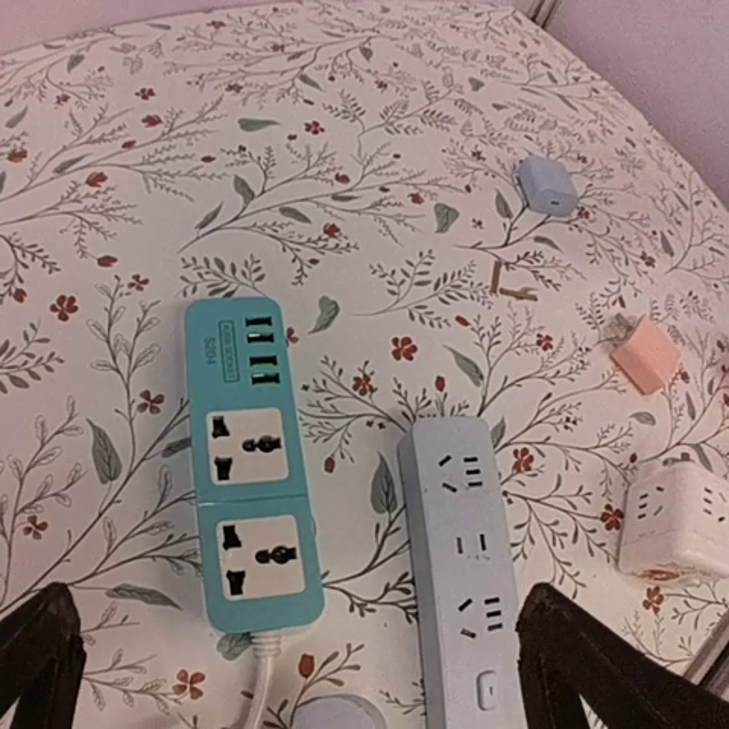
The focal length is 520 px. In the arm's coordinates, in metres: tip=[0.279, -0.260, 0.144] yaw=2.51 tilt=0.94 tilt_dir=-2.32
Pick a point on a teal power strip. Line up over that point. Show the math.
Teal power strip: pixel (263, 577)
Where the gripper would land: (252, 618)
Gap right in the picture ~ 0.004 m
Gap up in the picture ~ 0.018 m
Picture right, in the arm's axes = (cos(yaw), sin(yaw)) = (cos(2.51), sin(2.51)) = (-0.807, 0.590)
Picture up, in the arm's axes = (-sin(yaw), cos(yaw)) = (-0.590, -0.807)
Move = gap right * picture right + gap up * picture up = 0.004 * (-0.807, 0.590) + 0.018 * (-0.590, -0.807) = (-0.014, -0.012) m
Goal = tip + move = (0.279, -0.260) + (-0.014, -0.012) = (0.265, -0.272) m
Length of the move = sqrt((-0.014)**2 + (-0.012)**2) = 0.018 m
Lined up already (within 0.02 m)? 0.018 < 0.02, so yes
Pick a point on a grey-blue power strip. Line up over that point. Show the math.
Grey-blue power strip: pixel (448, 471)
Where the gripper would land: (252, 618)
Gap right in the picture ~ 0.092 m
Gap up in the picture ~ 0.067 m
Picture right, in the arm's axes = (cos(yaw), sin(yaw)) = (cos(2.51), sin(2.51)) = (-0.807, 0.590)
Picture up, in the arm's axes = (-sin(yaw), cos(yaw)) = (-0.590, -0.807)
Move = gap right * picture right + gap up * picture up = 0.092 * (-0.807, 0.590) + 0.067 * (-0.590, -0.807) = (-0.114, 0.000) m
Goal = tip + move = (0.279, -0.260) + (-0.114, 0.000) = (0.165, -0.260) m
Length of the move = sqrt((-0.114)**2 + 0.000**2) = 0.114 m
Lined up already (within 0.02 m)? 0.114 >= 0.02, so no
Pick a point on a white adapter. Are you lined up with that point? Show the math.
White adapter: pixel (682, 509)
Where the gripper would land: (252, 618)
Gap right in the picture ~ 0.223 m
Gap up in the picture ~ 0.036 m
Picture right, in the arm's axes = (cos(yaw), sin(yaw)) = (cos(2.51), sin(2.51)) = (-0.807, 0.590)
Picture up, in the arm's axes = (-sin(yaw), cos(yaw)) = (-0.590, -0.807)
Move = gap right * picture right + gap up * picture up = 0.223 * (-0.807, 0.590) + 0.036 * (-0.590, -0.807) = (-0.201, 0.103) m
Goal = tip + move = (0.279, -0.260) + (-0.201, 0.103) = (0.078, -0.157) m
Length of the move = sqrt((-0.201)**2 + 0.103**2) = 0.226 m
Lined up (within 0.02 m)? 0.226 >= 0.02, so no
